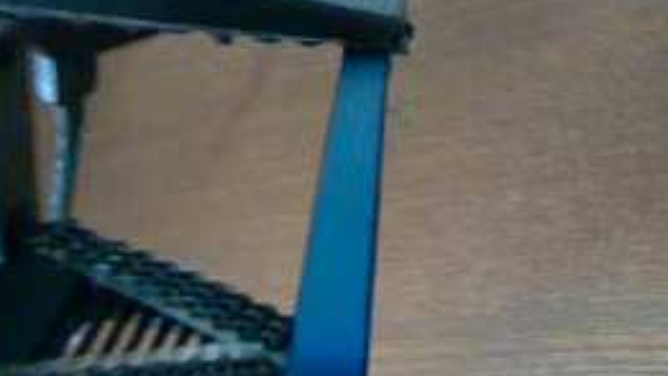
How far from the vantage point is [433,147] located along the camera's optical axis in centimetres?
37.1

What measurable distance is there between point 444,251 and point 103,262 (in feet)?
0.596

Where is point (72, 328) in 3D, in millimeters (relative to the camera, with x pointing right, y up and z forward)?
(-57, -32, 198)

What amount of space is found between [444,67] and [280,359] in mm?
219

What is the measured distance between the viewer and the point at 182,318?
0.193 metres

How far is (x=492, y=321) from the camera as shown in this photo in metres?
0.331

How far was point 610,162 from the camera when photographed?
29.6 centimetres

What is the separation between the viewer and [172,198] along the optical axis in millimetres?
549

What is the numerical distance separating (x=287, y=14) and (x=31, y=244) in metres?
0.107

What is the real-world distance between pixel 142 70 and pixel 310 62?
7.43 inches

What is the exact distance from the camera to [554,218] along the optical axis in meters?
0.313

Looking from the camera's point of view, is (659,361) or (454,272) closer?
(659,361)

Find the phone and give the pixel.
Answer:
(341,272)

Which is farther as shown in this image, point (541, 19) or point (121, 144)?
point (121, 144)

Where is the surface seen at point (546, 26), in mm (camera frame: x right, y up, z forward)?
(86, 65, 329)

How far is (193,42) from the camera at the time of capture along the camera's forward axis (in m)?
0.552

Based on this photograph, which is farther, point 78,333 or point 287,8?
point 78,333

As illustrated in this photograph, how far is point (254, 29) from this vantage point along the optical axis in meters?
0.129
